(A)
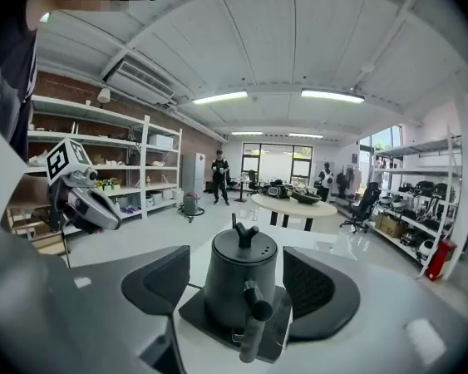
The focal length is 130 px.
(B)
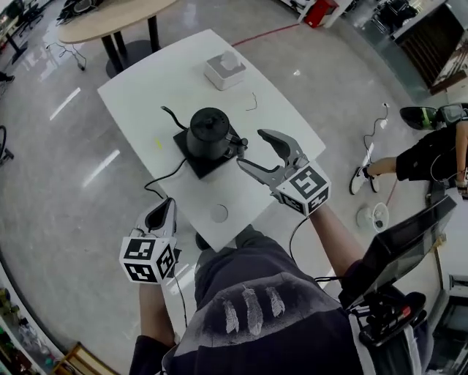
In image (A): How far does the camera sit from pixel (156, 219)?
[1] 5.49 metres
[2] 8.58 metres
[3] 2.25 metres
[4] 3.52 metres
3

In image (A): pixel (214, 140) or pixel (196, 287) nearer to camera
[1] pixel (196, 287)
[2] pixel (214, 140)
1

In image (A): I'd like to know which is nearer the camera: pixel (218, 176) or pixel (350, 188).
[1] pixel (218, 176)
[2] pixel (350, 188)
1

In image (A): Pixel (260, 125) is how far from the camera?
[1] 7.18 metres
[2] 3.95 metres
2

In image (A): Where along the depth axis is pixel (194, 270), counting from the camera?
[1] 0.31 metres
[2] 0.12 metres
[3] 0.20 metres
1

